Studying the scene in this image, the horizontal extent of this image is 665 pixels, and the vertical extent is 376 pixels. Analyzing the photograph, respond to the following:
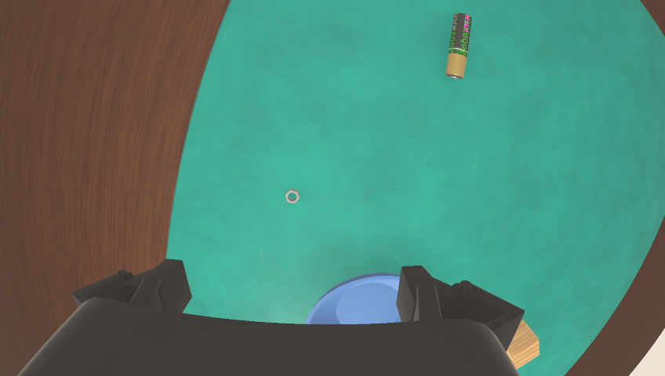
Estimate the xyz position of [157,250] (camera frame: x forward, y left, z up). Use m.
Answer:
(0.988, 0.679, -0.241)

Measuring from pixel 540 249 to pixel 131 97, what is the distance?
1138 mm

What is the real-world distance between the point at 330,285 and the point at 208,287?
116 millimetres

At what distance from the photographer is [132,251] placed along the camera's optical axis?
988mm

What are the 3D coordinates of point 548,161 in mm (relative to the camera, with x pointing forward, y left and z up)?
(227, -204, 25)

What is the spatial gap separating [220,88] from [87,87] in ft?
3.495

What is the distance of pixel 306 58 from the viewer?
0.198 metres

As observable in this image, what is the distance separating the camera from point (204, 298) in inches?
10.03

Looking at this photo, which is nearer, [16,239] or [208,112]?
[208,112]

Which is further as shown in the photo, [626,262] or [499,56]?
[626,262]

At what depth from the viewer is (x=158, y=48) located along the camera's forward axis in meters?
0.779

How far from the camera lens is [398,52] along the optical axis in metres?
0.198

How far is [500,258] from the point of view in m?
0.255

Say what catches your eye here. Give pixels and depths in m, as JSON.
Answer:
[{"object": "cube", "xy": [523, 345], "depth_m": 0.254}, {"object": "battery", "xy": [459, 45], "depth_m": 0.184}, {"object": "nut", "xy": [292, 200], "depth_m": 0.226}]

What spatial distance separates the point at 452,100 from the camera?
8.26 inches

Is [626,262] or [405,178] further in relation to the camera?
[626,262]

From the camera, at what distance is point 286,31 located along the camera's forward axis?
0.191 meters

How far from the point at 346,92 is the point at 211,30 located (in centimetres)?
80.9
